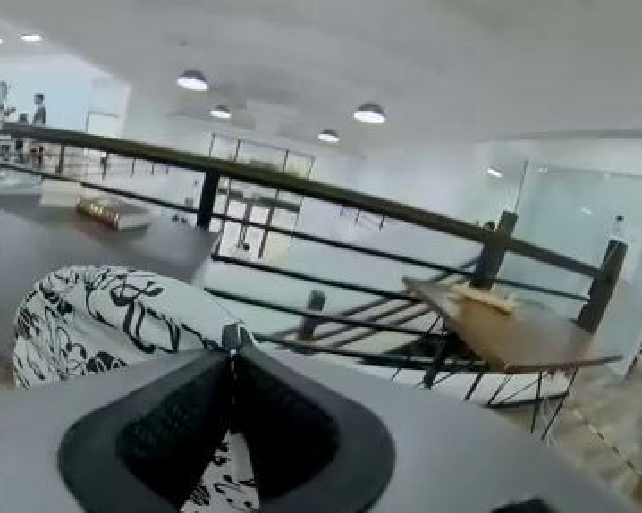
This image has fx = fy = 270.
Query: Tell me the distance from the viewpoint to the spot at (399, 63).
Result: approx. 4.38 m
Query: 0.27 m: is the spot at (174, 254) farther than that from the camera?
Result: yes
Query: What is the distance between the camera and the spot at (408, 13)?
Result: approx. 2.98 m
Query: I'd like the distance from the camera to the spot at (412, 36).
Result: approx. 3.52 m
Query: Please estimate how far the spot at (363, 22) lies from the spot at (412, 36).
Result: approx. 0.80 m
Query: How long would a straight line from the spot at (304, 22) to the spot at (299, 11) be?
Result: approx. 0.26 m
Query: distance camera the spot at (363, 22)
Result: approx. 3.34 m
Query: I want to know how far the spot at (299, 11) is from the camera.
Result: approx. 3.16 m
